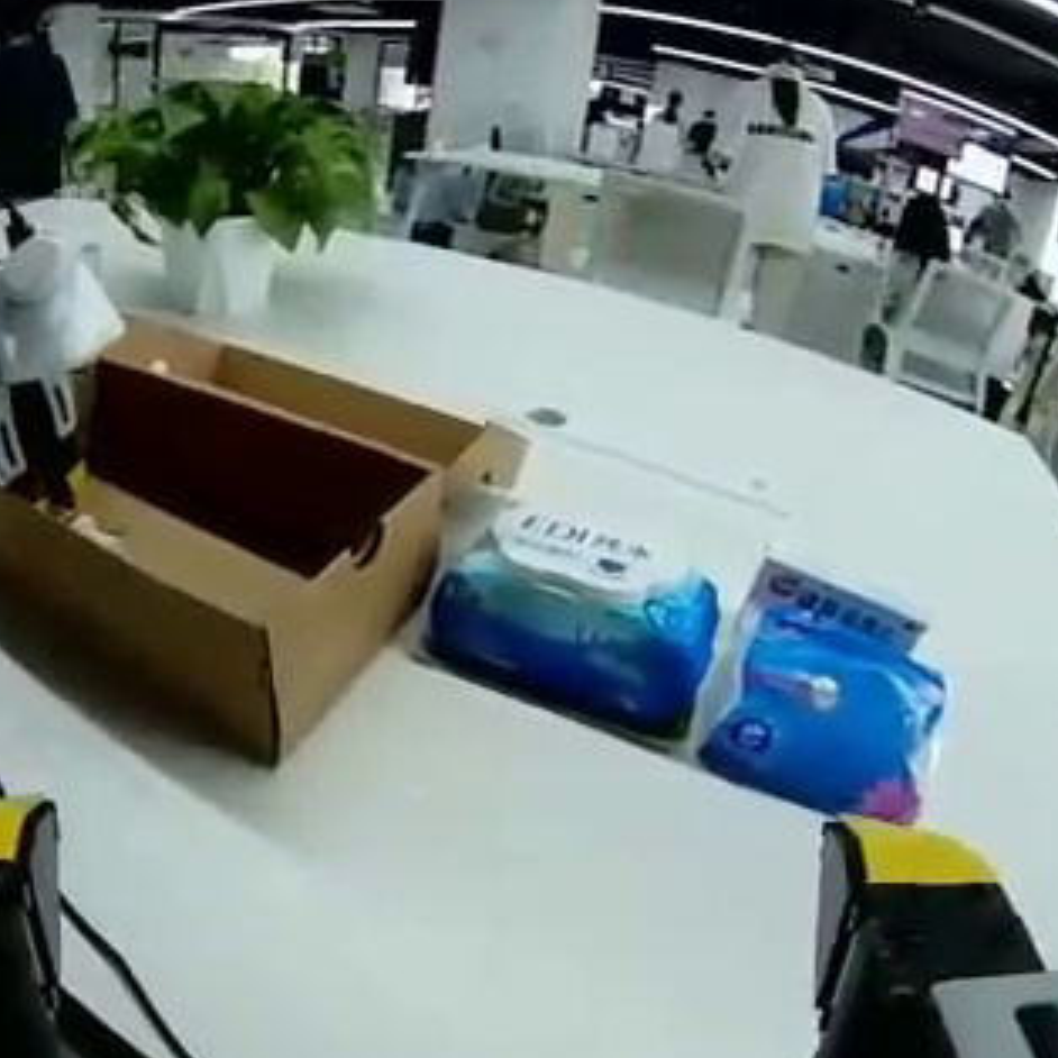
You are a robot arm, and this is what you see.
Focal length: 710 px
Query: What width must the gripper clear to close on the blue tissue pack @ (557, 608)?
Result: 9.8 centimeters
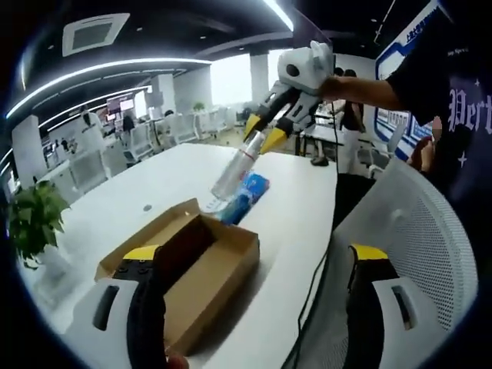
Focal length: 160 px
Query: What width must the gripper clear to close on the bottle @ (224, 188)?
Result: 3.1 centimeters
